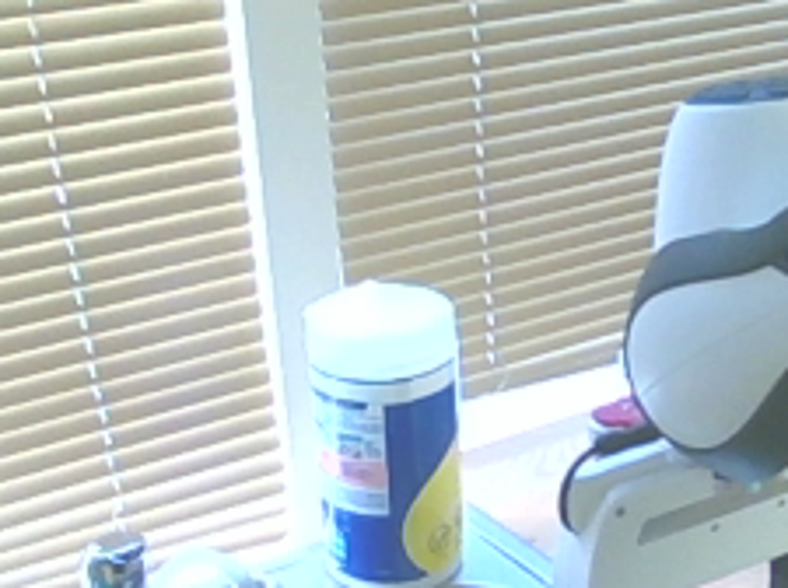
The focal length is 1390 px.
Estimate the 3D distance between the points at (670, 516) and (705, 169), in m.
0.176
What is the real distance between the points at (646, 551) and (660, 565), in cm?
1.4
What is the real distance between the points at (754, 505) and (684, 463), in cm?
5.8
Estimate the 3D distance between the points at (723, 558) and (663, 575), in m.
0.038
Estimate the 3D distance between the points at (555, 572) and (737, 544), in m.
0.099
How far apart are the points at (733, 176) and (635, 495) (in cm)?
16.0
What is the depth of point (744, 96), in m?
0.612
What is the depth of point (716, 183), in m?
0.617
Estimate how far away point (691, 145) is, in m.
0.623
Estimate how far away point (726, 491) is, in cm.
70.3
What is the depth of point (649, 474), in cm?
67.2
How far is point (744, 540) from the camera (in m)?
0.719
